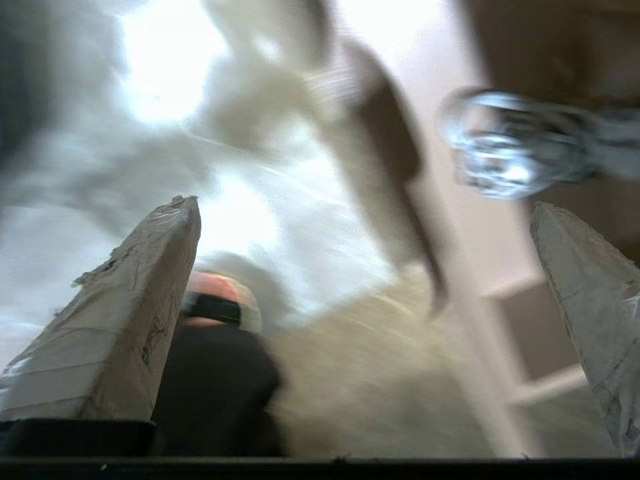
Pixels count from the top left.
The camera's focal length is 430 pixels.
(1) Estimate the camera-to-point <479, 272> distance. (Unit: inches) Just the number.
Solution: 16.8
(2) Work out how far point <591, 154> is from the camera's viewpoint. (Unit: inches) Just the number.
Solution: 14.4
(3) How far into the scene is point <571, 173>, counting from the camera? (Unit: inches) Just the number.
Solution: 14.7
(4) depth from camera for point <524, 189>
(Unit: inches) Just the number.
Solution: 14.9
